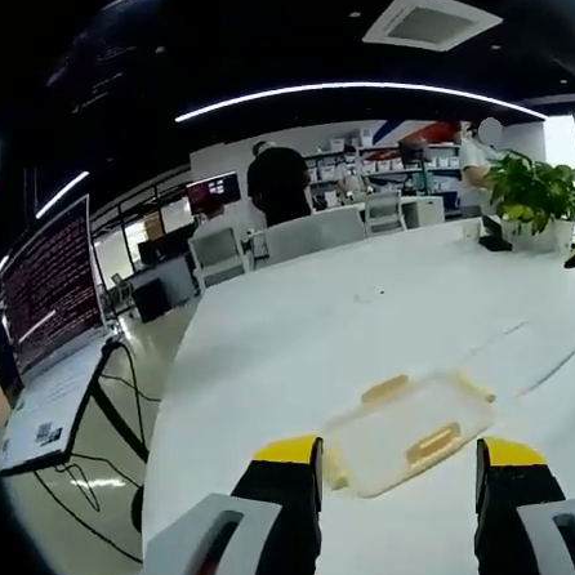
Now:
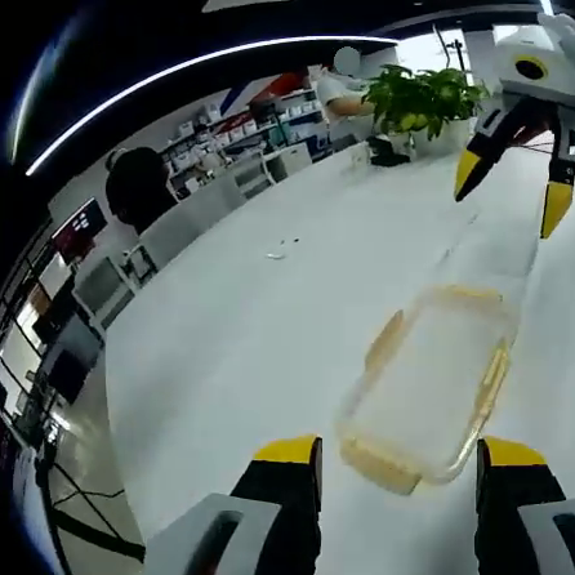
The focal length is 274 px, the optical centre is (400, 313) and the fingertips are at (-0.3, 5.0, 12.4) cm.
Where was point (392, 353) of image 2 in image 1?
[387, 402]
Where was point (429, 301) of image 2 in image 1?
[444, 378]
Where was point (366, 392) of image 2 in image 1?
[353, 419]
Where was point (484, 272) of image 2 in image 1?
[495, 373]
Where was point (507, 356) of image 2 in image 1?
[459, 438]
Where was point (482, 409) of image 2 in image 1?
[414, 465]
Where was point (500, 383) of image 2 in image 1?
[446, 456]
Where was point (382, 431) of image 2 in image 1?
[344, 447]
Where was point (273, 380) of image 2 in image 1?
[306, 384]
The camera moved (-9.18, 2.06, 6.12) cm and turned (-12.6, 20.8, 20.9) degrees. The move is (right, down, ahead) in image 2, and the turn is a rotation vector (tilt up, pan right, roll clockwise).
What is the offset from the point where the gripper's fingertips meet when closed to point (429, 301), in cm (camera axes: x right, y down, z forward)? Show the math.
In image 1: (444, 378)
Lens distortion: small
Corrected for the turn = (444, 378) rotated by (12.6, -20.8, -20.9) degrees = (354, 316)
Shift in x = 354 - 429 = -75 px
Pixels from centre = 354 - 400 = -46 px
Depth = (focal length × move right - pixels from centre × move ahead) / shift = (274 × (-9.18) - (-46) × 6.12) / (-75) = (-2515.32 - (-281.52)) / (-75) = -2233.8 / (-75) = 29.8 cm
Right of the camera = (x - centre x) × depth / focal length = (429 - 400) × 29.8 / 274 = 3.2 cm
Down from the camera = (y - centre y) × depth / focal length = (301 - 313) × 29.8 / 274 = -1.3 cm
From the fingertips = (right, down, depth) - fingertips = (3.2, -1.3, 29.8) - (-0.3, 5.0, 12.4) = (3.5, -6.3, 17.4) cm
Is that point where the fingertips would close? no
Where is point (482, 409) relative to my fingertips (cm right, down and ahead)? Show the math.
In image 1: (414, 465)
Lens distortion: noticeable, but triangulation still works here
Corrected for the turn = (414, 465) rotated by (12.6, -20.8, -20.9) degrees = (357, 400)
Shift in x = 357 - 482 = -125 px
Pixels from centre = 357 - 400 = -43 px
Depth = (focal length × move right - pixels from centre × move ahead) / shift = (274 × (-9.18) - (-43) × 6.12) / (-125) = (-2515.32 - (-263.16)) / (-125) = -2252.16 / (-125) = 18.0 cm
Right of the camera ≈ 5.9 cm
Down from the camera ≈ 6.8 cm
From the fingertips = (right, down, depth) - fingertips = (5.9, 6.8, 18.0) - (-0.3, 5.0, 12.4) = (6.2, 1.8, 5.6) cm
Is that point where the fingertips would close? no
